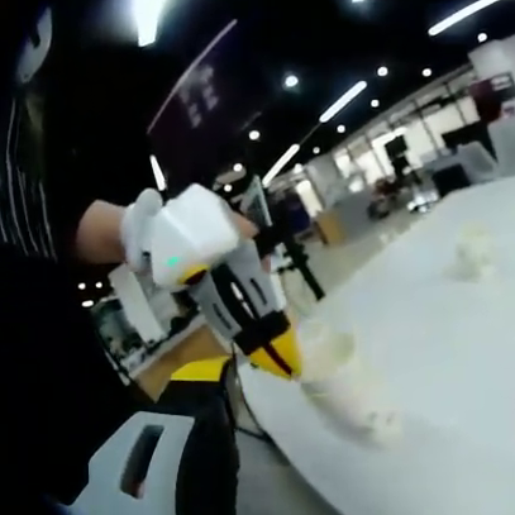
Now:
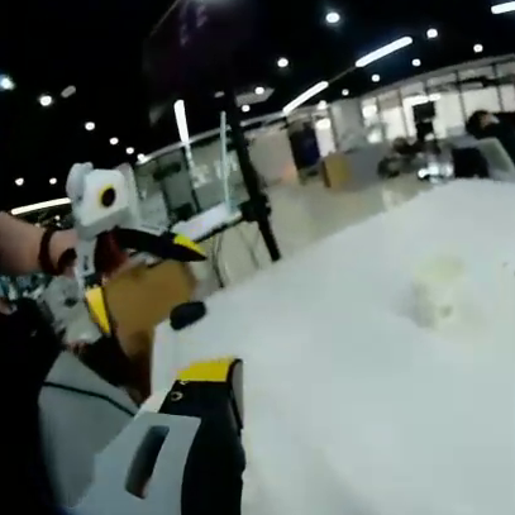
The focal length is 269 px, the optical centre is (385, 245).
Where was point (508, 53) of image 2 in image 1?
[454, 68]
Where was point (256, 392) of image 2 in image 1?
[370, 366]
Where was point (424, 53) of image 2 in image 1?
[380, 92]
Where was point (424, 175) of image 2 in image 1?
[413, 207]
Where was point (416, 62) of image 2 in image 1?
[375, 103]
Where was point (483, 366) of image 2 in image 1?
out of view
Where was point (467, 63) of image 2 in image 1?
[421, 90]
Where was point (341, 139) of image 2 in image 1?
[325, 196]
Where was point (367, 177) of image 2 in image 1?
[361, 224]
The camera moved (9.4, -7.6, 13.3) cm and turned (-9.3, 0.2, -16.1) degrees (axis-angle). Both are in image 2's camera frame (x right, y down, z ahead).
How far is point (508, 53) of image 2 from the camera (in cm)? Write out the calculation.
Match in image 1: (454, 68)
Lens distortion: too large to triangulate
Depth by eye ≈ 389.2 cm
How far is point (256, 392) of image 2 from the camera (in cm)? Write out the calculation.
Match in image 1: (370, 366)
Lens distortion: too large to triangulate
Depth by eye ≈ 26.8 cm
